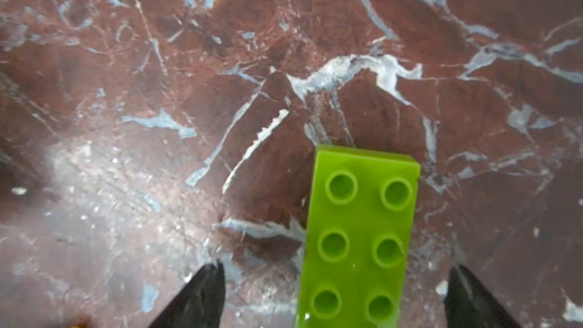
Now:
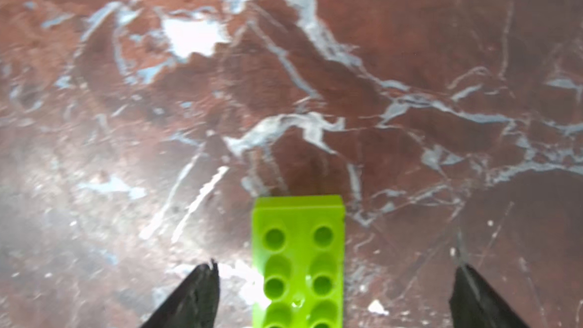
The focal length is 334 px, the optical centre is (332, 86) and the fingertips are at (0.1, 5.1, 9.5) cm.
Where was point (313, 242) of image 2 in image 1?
[384, 197]
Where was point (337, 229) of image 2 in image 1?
[411, 187]
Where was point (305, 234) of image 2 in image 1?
[376, 187]
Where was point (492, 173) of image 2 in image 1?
out of view
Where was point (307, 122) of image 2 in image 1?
[380, 66]
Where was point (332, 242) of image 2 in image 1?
[405, 200]
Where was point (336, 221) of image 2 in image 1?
[411, 178]
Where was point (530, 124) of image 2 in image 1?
out of view
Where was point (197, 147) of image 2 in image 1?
[257, 85]
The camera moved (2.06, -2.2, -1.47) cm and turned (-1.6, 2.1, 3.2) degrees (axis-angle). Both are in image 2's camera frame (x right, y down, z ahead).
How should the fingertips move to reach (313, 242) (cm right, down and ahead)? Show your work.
In image 1: (384, 197)
Lens distortion: small
Without the rotation = (384, 197) rotated by (1.6, -2.1, -3.2) degrees = (377, 184)
Disparity in x = 377 - 313 = 64 px
Pixels from centre = 377 - 332 = 45 px
Depth = (focal length * move right - pixels from centre * move ahead) / disparity = (334 * 2.06 - 45 * (-1.47)) / 64 = (688.04 - (-66.15)) / 64 = 754.19 / 64 = 11.8 cm
Right of the camera: about -0.7 cm
Down from the camera: about 5.1 cm
Offset = (right, down, depth) - fingertips = (-0.7, 5.1, 11.8) - (0.1, 5.1, 9.5) = (-0.8, 0.0, 2.3) cm
Would the fingertips close on that exact spot? no
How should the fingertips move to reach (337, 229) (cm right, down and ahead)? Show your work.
In image 1: (411, 187)
Lens distortion: small
Without the rotation = (411, 187) rotated by (1.6, -2.1, -3.2) degrees = (403, 172)
Disparity in x = 403 - 337 = 66 px
Pixels from centre = 403 - 332 = 71 px
Depth = (focal length * move right - pixels from centre * move ahead) / disparity = (334 * 2.06 - 71 * (-1.47)) / 66 = (688.04 - (-104.37)) / 66 = 792.41 / 66 = 12.0 cm
Right of the camera: about 0.2 cm
Down from the camera: about 4.8 cm
Offset = (right, down, depth) - fingertips = (0.2, 4.8, 12.0) - (0.1, 5.1, 9.5) = (0.1, -0.3, 2.5) cm
Would the fingertips close on that exact spot? no
